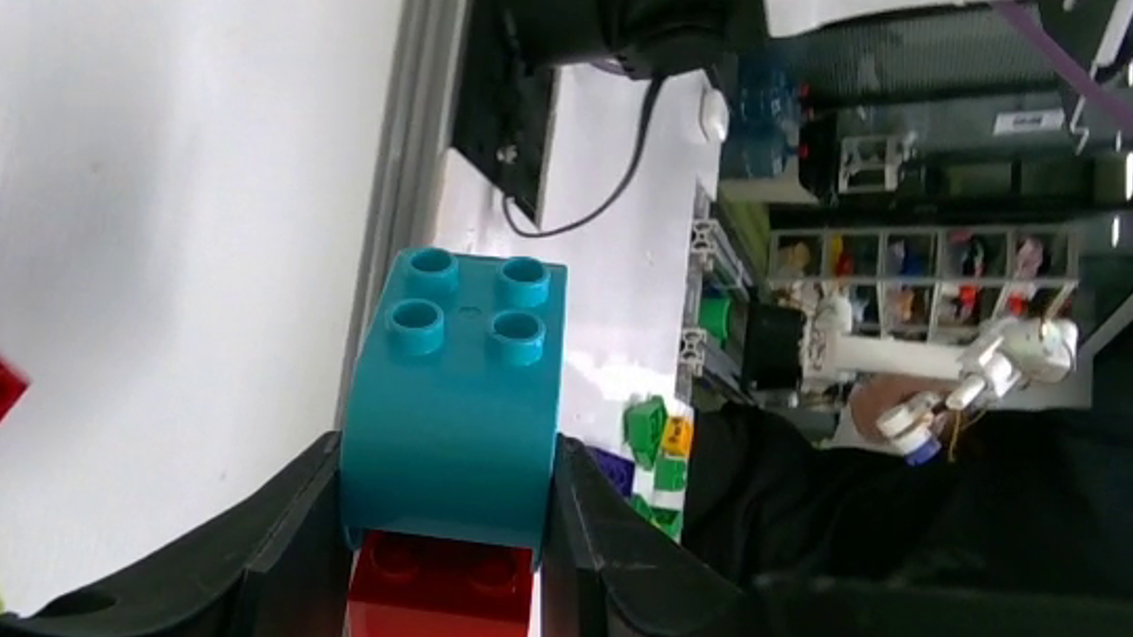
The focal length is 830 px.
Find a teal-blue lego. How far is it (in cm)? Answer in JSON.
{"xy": [455, 394], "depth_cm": 12.4}
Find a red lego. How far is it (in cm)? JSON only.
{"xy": [436, 604], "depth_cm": 13.7}
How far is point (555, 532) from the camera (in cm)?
9.7
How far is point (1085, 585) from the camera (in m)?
0.80
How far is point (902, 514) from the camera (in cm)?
91.6
